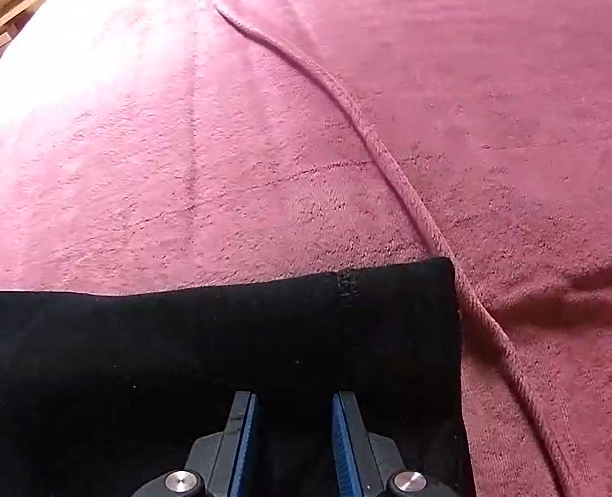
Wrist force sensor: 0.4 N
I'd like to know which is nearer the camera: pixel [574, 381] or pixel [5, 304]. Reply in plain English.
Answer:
Pretty sure it's pixel [574, 381].
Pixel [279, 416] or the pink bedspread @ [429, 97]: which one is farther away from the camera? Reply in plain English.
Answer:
The pink bedspread @ [429, 97].
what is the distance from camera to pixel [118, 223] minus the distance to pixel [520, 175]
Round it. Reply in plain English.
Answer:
Pixel [118, 223] sits 4 centimeters further back.
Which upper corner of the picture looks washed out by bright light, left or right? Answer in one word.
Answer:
Left
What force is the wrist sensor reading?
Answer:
The wrist force sensor reads 0.4 N.
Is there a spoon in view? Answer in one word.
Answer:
No
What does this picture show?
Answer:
A piece of black fabric lies on a soft pink cover with a raised cord-like edge, with two gripper fingers at the bottom of the view.
